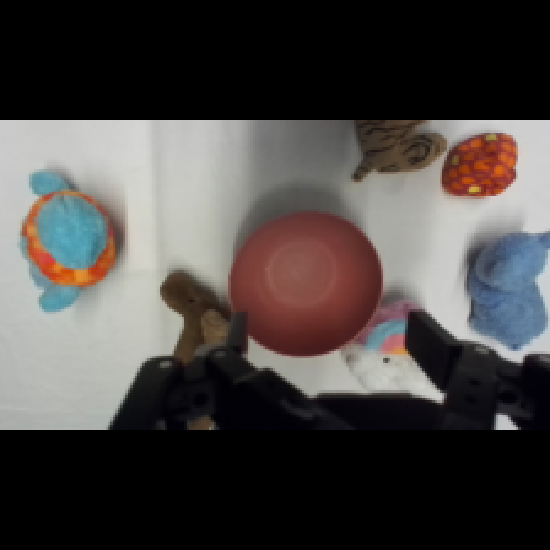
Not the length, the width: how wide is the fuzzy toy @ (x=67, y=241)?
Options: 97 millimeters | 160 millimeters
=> 97 millimeters
